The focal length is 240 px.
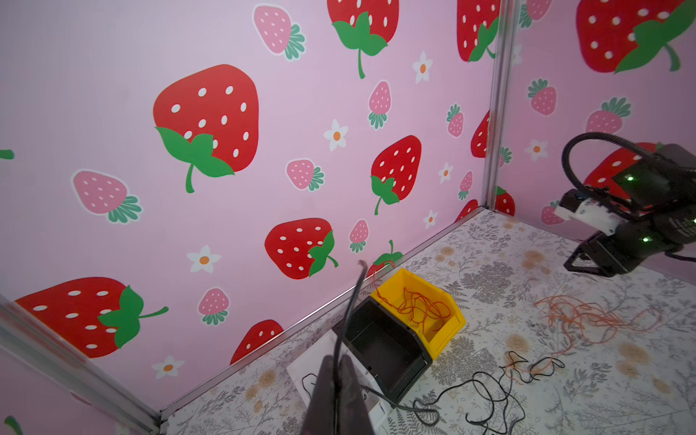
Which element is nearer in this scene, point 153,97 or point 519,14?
point 153,97

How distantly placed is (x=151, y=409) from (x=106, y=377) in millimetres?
145

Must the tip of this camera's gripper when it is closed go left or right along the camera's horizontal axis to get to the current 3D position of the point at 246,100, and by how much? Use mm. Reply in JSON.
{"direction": "left", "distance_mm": 170}

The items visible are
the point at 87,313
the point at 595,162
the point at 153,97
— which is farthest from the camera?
the point at 595,162

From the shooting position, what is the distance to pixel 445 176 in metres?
0.791

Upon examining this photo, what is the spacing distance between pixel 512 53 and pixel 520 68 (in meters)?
0.045

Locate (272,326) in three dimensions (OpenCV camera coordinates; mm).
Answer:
(-182, 256, 676)

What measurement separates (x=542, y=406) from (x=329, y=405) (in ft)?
1.854

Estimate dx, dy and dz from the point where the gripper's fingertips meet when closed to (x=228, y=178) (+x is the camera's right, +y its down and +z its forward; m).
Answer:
(-0.219, -0.144, 0.395)

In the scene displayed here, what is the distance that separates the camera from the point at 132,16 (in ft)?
1.148

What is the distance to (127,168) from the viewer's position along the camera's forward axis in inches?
16.10

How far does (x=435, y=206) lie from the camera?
2.680 feet

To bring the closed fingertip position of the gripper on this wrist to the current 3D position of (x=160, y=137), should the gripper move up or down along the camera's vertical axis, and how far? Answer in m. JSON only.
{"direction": "up", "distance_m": 0.196}

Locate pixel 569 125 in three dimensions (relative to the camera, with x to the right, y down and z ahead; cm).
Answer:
(60.7, -25.2, 63.7)

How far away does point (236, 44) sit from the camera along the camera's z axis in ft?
1.366

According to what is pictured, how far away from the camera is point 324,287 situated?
2.348 feet

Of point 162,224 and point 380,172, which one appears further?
point 380,172

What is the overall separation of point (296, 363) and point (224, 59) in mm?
555

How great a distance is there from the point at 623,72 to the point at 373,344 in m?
0.781

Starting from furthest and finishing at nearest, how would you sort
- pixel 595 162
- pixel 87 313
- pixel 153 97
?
pixel 595 162, pixel 87 313, pixel 153 97

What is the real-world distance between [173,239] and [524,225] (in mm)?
969

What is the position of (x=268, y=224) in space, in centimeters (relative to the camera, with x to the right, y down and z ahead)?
(-16.2, -0.8, 56.5)

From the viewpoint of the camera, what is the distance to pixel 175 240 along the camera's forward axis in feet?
1.587

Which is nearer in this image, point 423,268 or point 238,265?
point 238,265

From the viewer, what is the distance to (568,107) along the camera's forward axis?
2.049ft

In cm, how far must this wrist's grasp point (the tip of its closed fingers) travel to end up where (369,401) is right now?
48.8

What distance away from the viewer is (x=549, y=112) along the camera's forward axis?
0.663m
